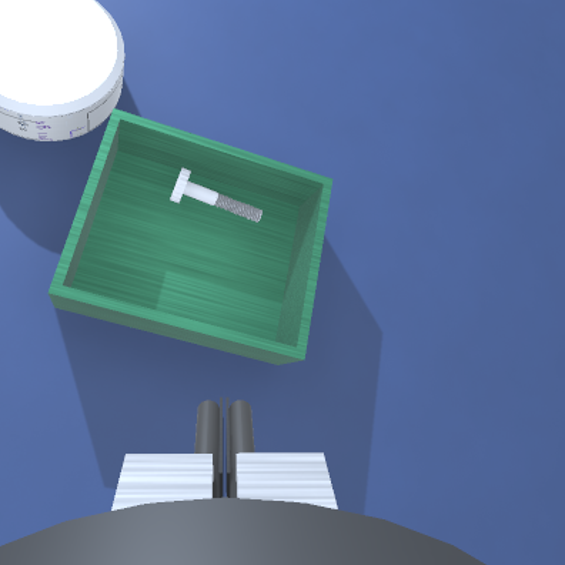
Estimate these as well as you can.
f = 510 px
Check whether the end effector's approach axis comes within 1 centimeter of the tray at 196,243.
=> no
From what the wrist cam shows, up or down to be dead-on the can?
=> Per the wrist feed, pointing the jaws at the can needs a move up.
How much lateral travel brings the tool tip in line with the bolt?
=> The left/right displacement of the bolt relative to the tool tip is 0.7 centimeters left.
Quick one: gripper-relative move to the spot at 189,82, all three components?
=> Measured from the fingertips in the gripper frame, the spot at 189,82 lies 2.2 centimeters left, 6.4 centimeters up and 24.0 centimeters forward.
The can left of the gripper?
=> yes
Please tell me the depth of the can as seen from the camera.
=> The distance from the camera to the can is 26.0 centimeters.
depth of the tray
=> The camera sees the tray at a depth of 28.3 centimeters.
